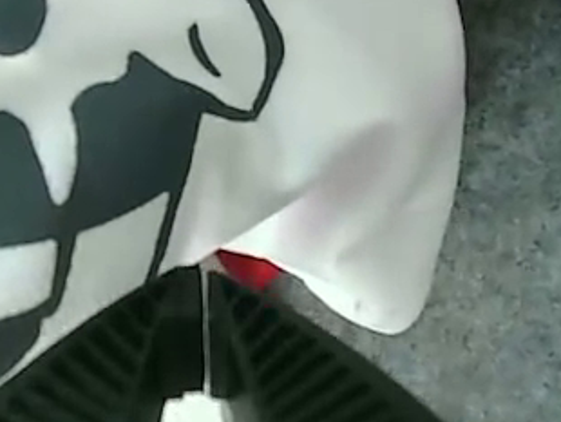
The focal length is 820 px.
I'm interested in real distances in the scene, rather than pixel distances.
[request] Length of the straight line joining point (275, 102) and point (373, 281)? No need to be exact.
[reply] Around 2 inches.
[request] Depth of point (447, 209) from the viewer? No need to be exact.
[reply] Approximately 7 inches.
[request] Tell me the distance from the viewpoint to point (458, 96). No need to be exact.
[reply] 6 inches.
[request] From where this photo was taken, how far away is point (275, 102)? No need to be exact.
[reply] Somewhere near 5 inches.
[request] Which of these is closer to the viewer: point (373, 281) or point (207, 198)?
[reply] Going with point (207, 198).
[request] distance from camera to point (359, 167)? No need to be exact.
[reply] 5 inches from the camera.
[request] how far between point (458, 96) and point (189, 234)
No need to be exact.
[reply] 2 inches or so.
